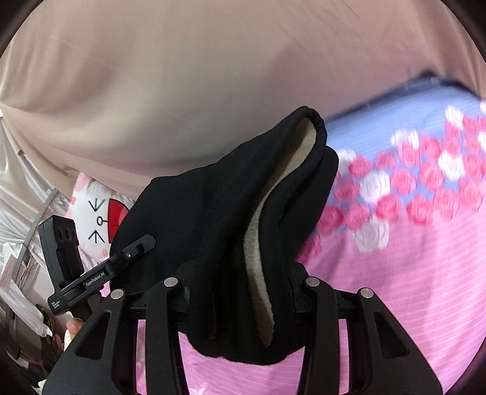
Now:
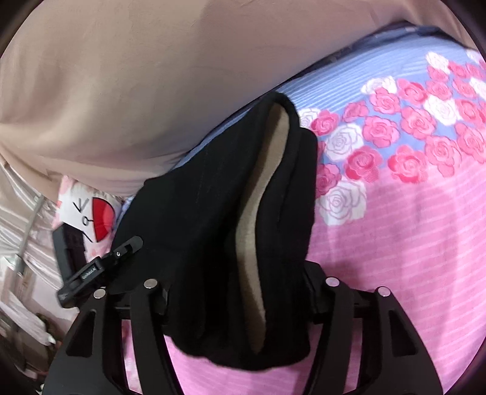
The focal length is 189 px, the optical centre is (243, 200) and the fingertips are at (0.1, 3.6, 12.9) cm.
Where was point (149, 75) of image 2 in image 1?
[210, 101]
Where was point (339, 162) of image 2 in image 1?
[370, 203]
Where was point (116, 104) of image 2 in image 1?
[169, 121]
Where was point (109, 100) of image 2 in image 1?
[163, 116]
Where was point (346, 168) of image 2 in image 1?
[376, 209]
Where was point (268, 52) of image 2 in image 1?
[317, 95]
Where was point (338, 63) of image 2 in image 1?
[371, 109]
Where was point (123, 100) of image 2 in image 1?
[177, 119]
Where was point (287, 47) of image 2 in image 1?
[333, 92]
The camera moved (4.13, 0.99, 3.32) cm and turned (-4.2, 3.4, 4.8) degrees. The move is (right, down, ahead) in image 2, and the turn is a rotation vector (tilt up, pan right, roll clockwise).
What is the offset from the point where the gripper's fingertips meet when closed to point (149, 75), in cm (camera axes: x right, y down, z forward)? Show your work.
In image 1: (210, 101)
Lens distortion: too large to triangulate
Depth by eye ~ 17.0 cm
Right of the camera ~ -11.3 cm
Down from the camera ~ -15.1 cm
From the fingertips = (right, down, depth) - fingertips = (-11.3, -15.1, 17.0) - (0.1, 3.6, 12.9) = (-11.4, -18.7, 4.1) cm
Between the fingers? no
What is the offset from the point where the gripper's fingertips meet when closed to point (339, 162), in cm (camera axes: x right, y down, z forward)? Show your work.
In image 1: (370, 203)
Lens distortion: too large to triangulate
Depth by eye ~ 11.7 cm
Right of the camera ~ 6.7 cm
Down from the camera ~ -2.6 cm
From the fingertips = (right, down, depth) - fingertips = (6.7, -2.6, 11.7) - (0.1, 3.6, 12.9) = (6.6, -6.2, -1.2) cm
Between the fingers? no
